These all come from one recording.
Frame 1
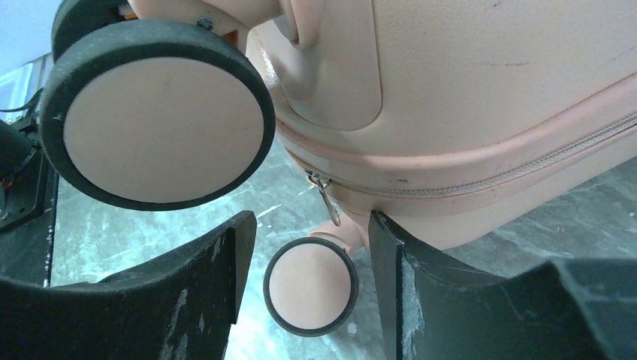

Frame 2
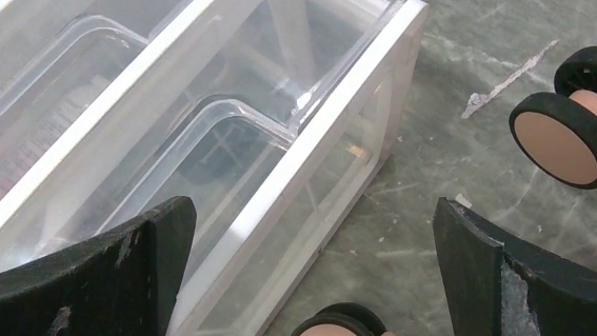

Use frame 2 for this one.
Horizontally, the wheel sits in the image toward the right.
